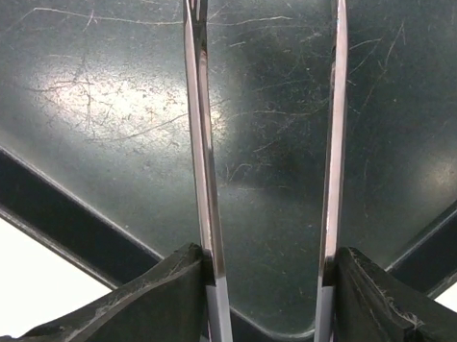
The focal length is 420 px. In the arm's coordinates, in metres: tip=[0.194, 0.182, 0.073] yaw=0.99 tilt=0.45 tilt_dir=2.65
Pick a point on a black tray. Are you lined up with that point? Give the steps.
Black tray: pixel (29, 92)
Spot straight below the gripper: (275, 182)
Error right in the picture ≈ -0.116 m
Error up in the picture ≈ 0.044 m
Picture right, in the arm's axes = (cos(yaw), sin(yaw)) = (cos(0.99), sin(0.99)) = (0.549, 0.836)
Picture up, in the arm's axes = (-sin(yaw), cos(yaw)) = (-0.836, 0.549)
Move = error right × picture right + error up × picture up = -0.116 × (0.549, 0.836) + 0.044 × (-0.836, 0.549) = (-0.100, -0.073) m
Goal = tip + move = (0.194, 0.182) + (-0.100, -0.073) = (0.094, 0.109) m
Distance to move = √((-0.100)² + (-0.073)²) = 0.124 m
Lined up (within 0.02 m)? 0.124 ≥ 0.02, so no
